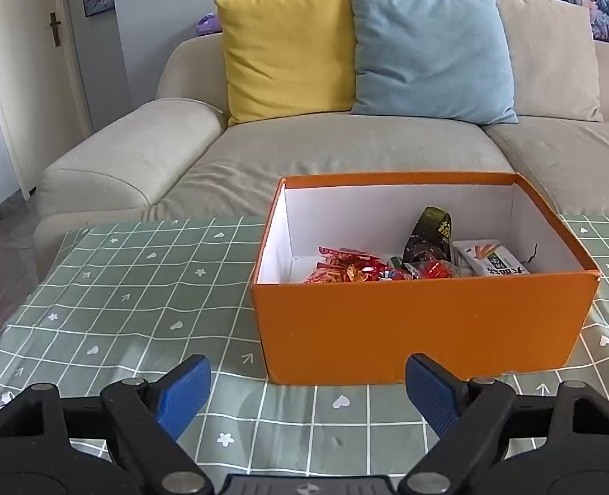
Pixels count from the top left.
For the log: distance between the spot at (349, 22) and the spot at (170, 159)? [centimetres] Say it as you would aloud. Sixty-one centimetres
Tell me if the spot at (470, 201) is nearer to the camera than 60 centimetres. Write 1 for yes and 0 for no. 1
Determine whether the spot at (324, 39) is located at a distance greater than 40 centimetres from the camera. Write 1 for yes and 0 for no. 1
